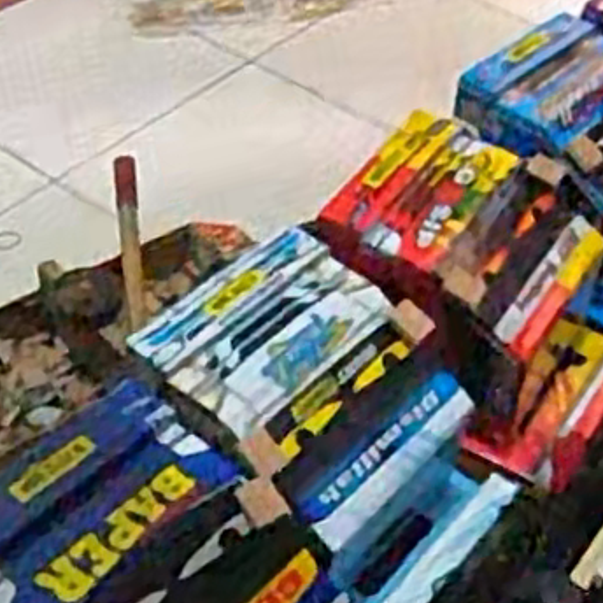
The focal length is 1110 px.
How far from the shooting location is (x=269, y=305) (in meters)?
0.63

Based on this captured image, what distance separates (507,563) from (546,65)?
0.40 meters

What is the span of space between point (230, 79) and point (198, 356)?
3.993ft

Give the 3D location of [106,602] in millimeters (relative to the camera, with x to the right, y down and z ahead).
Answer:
(-89, 137, 494)

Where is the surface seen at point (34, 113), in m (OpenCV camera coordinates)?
(-0.392, -0.273, 1.653)

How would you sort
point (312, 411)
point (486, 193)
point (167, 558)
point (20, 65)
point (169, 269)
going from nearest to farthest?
point (167, 558)
point (312, 411)
point (486, 193)
point (169, 269)
point (20, 65)

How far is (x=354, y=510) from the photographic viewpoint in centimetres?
58.3

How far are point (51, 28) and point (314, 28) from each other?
0.40 meters

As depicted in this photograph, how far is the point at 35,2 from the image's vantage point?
166.8 cm

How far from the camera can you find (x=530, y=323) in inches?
27.41

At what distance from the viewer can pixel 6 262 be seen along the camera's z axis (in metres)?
1.35

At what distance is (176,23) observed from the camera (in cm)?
173.4

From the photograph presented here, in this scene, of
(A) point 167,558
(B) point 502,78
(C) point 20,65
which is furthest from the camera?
(C) point 20,65

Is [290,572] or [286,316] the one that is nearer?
[290,572]

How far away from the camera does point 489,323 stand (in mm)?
678

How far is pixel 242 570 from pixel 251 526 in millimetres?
22

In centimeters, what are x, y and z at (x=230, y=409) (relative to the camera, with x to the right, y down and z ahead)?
(-3.7, 5.6, 57.6)

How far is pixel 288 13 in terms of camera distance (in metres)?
1.76

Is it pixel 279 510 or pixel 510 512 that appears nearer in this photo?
pixel 279 510

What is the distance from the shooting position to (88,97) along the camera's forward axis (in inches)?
66.61

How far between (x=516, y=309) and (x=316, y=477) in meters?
0.19

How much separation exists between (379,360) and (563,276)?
160mm

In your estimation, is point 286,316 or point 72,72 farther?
point 72,72
